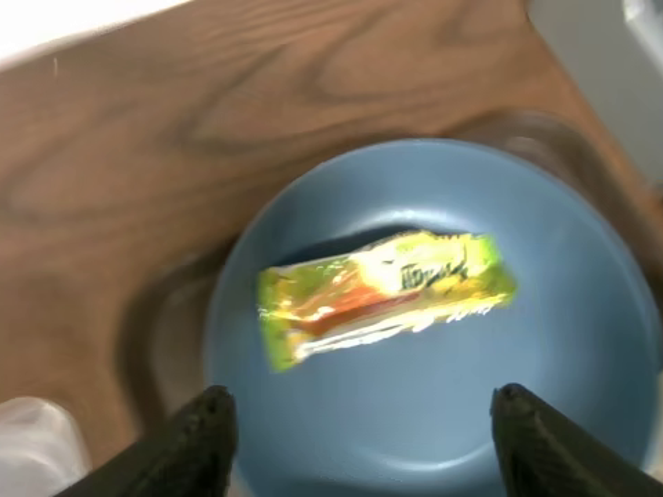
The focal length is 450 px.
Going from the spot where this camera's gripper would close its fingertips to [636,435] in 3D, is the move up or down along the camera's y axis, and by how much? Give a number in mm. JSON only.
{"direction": "down", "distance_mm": 46}

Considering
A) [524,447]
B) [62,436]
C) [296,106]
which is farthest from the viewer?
[296,106]

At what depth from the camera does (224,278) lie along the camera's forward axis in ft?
0.671

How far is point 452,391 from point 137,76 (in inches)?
10.88

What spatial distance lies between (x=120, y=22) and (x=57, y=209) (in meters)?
0.133

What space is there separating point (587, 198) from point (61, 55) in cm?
35.3

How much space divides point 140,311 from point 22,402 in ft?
0.235

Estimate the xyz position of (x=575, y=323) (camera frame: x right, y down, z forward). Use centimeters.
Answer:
(12.6, 3.9, 22.3)

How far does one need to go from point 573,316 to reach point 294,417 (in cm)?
15.2

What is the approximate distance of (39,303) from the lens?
258mm

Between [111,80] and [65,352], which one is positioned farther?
[111,80]

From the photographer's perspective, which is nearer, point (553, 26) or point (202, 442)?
point (202, 442)

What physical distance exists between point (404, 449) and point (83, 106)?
0.283 metres

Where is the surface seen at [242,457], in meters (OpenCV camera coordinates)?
(-0.036, 0.085, 0.185)

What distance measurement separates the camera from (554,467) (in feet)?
0.213

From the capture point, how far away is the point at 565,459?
61mm

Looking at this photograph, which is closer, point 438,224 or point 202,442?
point 202,442

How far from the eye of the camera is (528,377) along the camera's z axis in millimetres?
230

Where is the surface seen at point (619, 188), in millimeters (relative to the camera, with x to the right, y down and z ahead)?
(180, -38, 267)

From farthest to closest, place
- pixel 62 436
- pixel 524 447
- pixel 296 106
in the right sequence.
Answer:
pixel 296 106, pixel 62 436, pixel 524 447

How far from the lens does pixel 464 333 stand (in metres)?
0.241

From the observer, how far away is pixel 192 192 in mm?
276

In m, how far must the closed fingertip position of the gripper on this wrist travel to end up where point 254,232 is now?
0.133

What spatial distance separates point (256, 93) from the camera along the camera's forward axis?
0.971 feet

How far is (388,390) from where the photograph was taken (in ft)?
0.766

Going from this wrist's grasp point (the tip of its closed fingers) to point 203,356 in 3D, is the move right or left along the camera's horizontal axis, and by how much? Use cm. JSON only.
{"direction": "left", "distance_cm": 7.3}

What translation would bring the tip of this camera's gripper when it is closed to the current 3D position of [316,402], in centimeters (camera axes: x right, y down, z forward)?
(-1.2, 4.5, 13.6)
